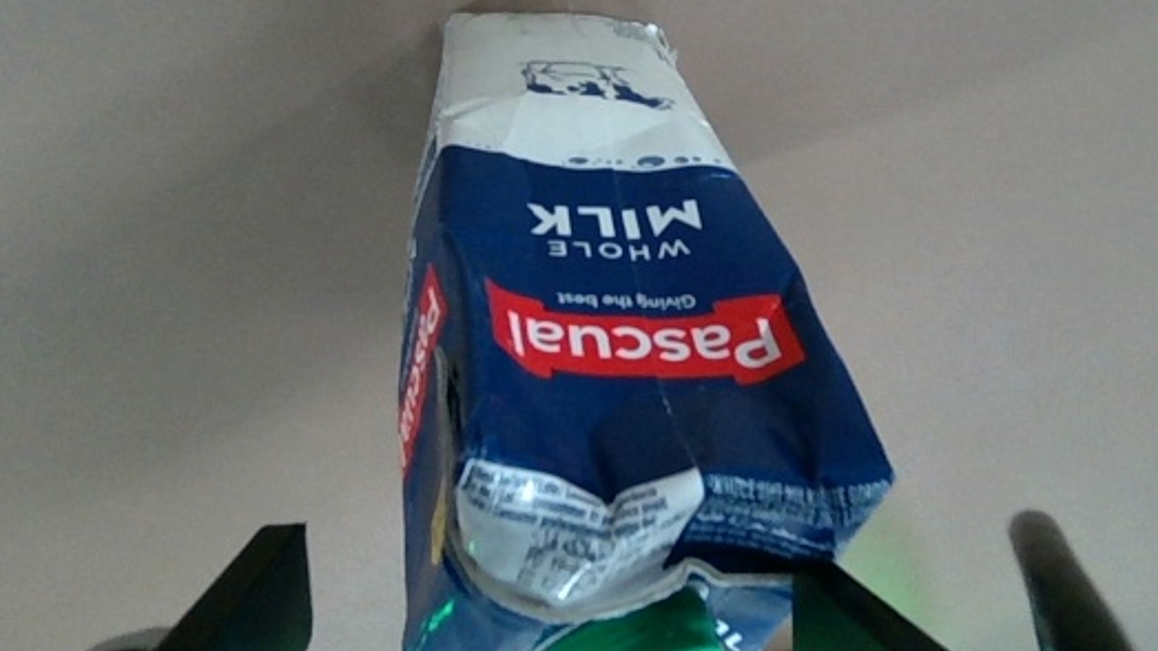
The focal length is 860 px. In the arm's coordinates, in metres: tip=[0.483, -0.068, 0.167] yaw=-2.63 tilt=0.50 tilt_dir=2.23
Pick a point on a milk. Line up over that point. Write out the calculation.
Milk: pixel (614, 355)
Going straight down, the gripper lands at: (562, 534)
Gap right in the picture ≈ 0.011 m
Gap up in the picture ≈ 0.043 m
Picture right, in the arm's axes = (cos(yaw), sin(yaw)) = (cos(-2.63), sin(-2.63)) = (-0.872, -0.490)
Picture up, in the arm's axes = (-sin(yaw), cos(yaw)) = (0.490, -0.872)
Move = gap right × picture right + gap up × picture up = 0.011 × (-0.872, -0.490) + 0.043 × (0.490, -0.872) = (0.011, -0.043) m
Target = tip + move = (0.483, -0.068) + (0.011, -0.043) = (0.494, -0.111) m
Length of the move = √(0.011² + (-0.043)²) = 0.044 m
Already lined up (within 0.02 m)? 0.044 ≥ 0.02, so no
